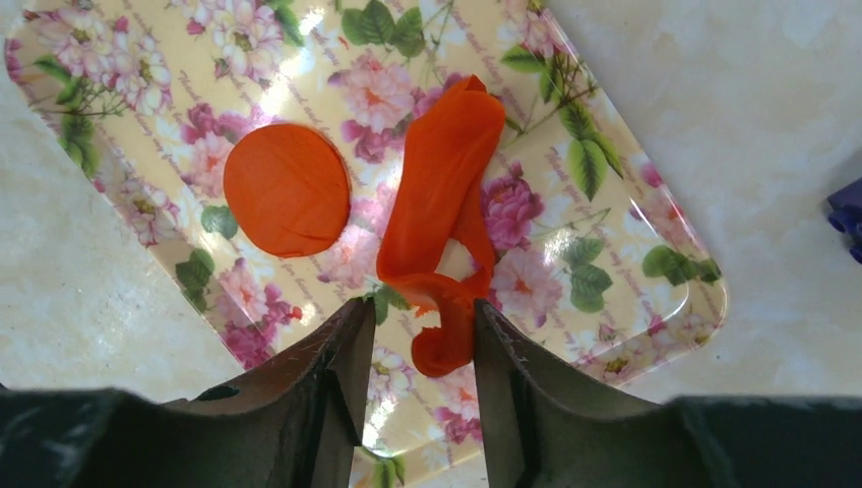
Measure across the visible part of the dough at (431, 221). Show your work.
Real size ~ 4.4 cm
Edges: (393, 212), (487, 235)
Apparent size = sqrt((487 - 393)**2 + (235 - 212)**2) = 97 px
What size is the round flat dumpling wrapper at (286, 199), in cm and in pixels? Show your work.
Real size ~ 6.4 cm
Edges: (286, 123), (286, 257)
Apparent size = 257 - 123 = 134 px
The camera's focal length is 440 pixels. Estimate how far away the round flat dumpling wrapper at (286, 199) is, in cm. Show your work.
Depth = focal length * real size / apparent size = 440 * 6.4 / 134 = 21.0 cm
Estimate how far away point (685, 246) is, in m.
0.174
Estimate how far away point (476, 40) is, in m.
0.177
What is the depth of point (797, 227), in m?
0.175
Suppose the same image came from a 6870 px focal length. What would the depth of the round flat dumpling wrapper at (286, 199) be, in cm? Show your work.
Depth = focal length * real size / apparent size = 6870 * 6.4 / 134 = 328.1 cm
